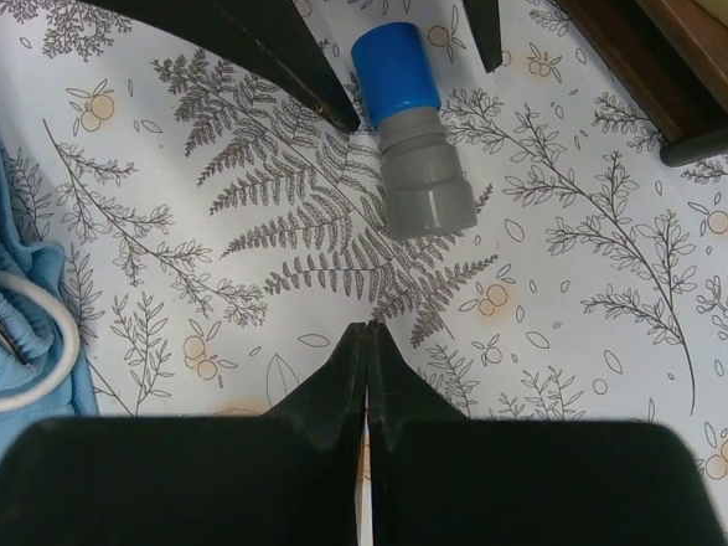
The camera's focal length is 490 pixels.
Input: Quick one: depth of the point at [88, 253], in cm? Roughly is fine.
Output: About 20 cm.
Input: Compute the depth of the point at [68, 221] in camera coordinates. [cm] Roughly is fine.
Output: About 20 cm.
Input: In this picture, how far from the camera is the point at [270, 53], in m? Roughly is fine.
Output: About 0.13 m.
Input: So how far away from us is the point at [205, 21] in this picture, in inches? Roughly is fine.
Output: About 5 in.
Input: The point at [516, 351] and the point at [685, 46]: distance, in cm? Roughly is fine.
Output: About 12 cm.
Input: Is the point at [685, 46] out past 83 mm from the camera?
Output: Yes.
